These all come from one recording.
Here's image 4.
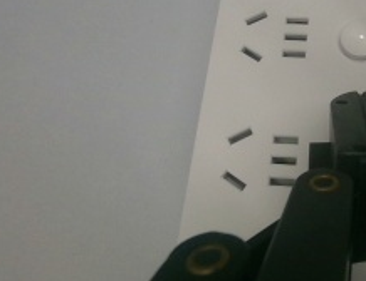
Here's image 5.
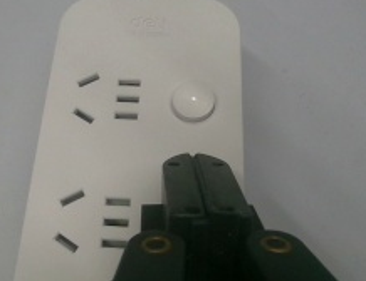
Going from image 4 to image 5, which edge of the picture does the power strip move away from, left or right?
right
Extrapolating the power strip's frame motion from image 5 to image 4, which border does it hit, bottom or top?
top
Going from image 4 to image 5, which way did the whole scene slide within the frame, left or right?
left
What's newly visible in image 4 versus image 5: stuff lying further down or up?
down
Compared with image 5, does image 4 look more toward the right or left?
left
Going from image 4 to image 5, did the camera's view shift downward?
no
